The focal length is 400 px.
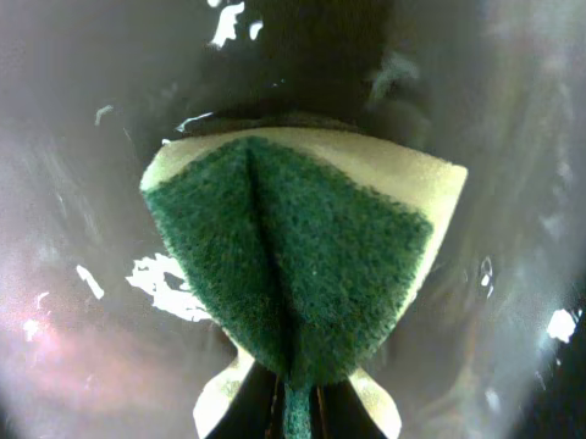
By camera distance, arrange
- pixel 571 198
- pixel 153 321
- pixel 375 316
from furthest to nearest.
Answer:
pixel 153 321
pixel 571 198
pixel 375 316

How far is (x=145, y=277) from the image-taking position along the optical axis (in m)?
0.106

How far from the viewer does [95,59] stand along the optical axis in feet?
0.262

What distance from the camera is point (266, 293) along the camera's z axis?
0.262 feet

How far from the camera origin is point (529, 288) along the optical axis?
10.6cm

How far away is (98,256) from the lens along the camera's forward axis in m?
0.103

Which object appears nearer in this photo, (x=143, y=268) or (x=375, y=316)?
(x=375, y=316)

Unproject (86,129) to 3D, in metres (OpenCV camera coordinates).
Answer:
(-0.046, -0.020, 0.087)

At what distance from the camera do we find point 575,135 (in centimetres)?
8.6

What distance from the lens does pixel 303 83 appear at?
8.2 cm

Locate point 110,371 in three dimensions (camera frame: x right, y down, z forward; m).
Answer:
(-0.057, 0.047, 0.124)

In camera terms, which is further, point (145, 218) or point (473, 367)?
point (473, 367)

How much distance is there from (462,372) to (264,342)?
0.250ft

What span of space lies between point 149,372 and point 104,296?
1.21 inches

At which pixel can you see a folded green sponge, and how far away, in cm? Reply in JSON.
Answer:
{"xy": [299, 255], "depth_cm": 7.6}

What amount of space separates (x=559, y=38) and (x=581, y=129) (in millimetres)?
21

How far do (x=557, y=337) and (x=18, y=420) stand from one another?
174 millimetres

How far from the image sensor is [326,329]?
0.076 metres
